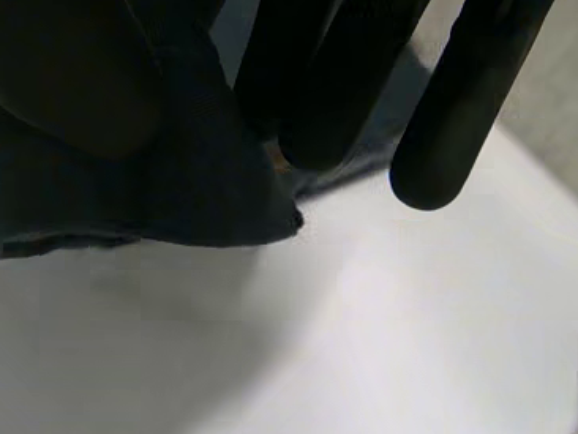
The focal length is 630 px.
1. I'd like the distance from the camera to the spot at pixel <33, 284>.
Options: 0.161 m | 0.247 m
0.161 m
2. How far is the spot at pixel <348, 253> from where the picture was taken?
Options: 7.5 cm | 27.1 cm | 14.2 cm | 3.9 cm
27.1 cm
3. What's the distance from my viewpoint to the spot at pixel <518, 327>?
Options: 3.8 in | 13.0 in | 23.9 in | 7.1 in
13.0 in
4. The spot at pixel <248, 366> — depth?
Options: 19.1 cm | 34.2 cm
19.1 cm
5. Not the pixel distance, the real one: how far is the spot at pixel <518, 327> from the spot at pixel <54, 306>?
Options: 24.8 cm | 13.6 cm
24.8 cm
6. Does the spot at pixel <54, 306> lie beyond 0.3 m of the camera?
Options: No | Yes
No
